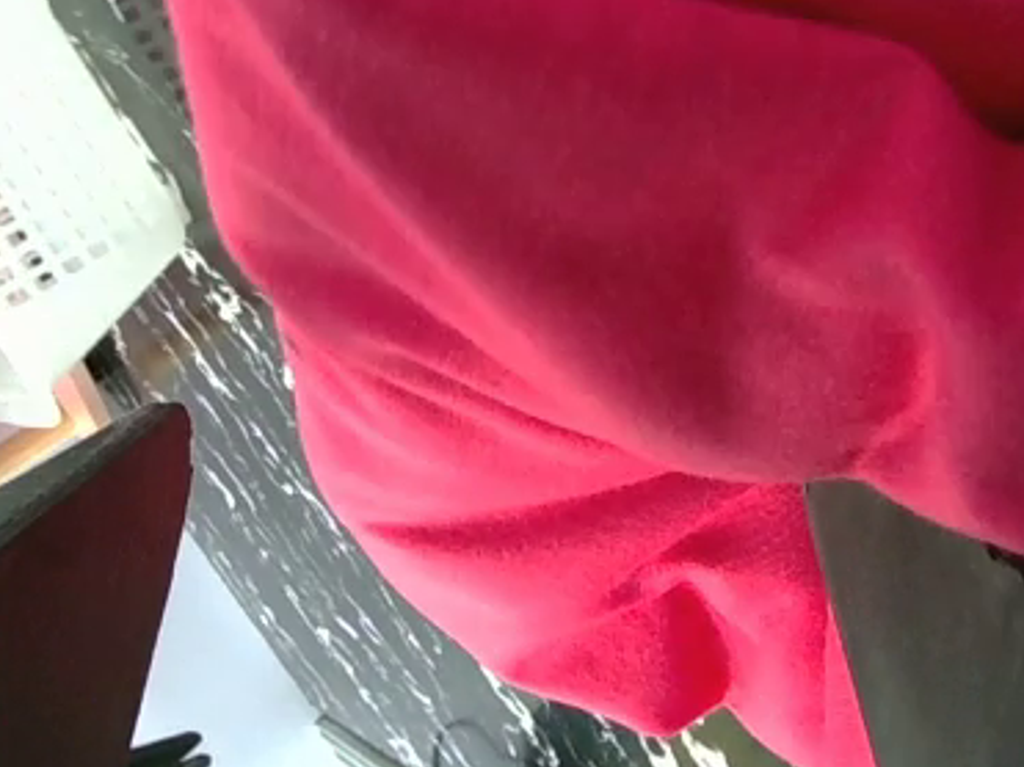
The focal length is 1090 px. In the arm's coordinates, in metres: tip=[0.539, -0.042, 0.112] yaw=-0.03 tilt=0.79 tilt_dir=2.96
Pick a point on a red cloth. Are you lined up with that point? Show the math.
Red cloth: pixel (779, 42)
Going straight down, the gripper lands at: (878, 110)
Offset right in the picture ≈ 0.027 m, ignoring height (the point only appears left of the landing spot because of the viewpoint)
Offset up in the picture ≈ 0.066 m
Picture right, in the arm's axes = (cos(yaw), sin(yaw)) = (cos(-0.03), sin(-0.03)) = (1.000, -0.030)
Picture up, in the arm's axes = (-sin(yaw), cos(yaw)) = (0.030, 1.000)
Move = offset right × picture right + offset up × picture up = 0.027 × (1.000, -0.030) + 0.066 × (0.030, 1.000) = (0.029, 0.065) m
Target = tip + move = (0.539, -0.042) + (0.029, 0.065) = (0.568, 0.023) m
Length of the move = √(0.029² + 0.065²) = 0.071 m
Lined up (within 0.02 m)? 0.071 ≥ 0.02, so no
